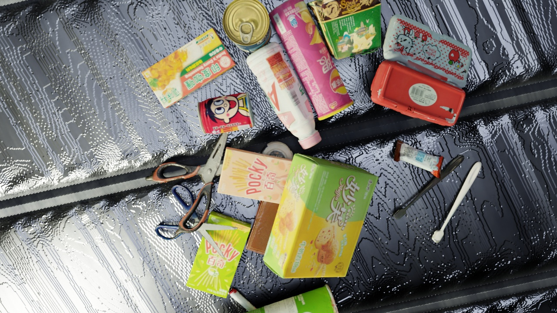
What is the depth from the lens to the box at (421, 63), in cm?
70.8
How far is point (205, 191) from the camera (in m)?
0.750
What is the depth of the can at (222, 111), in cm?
73.1
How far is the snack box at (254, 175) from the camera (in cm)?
73.2
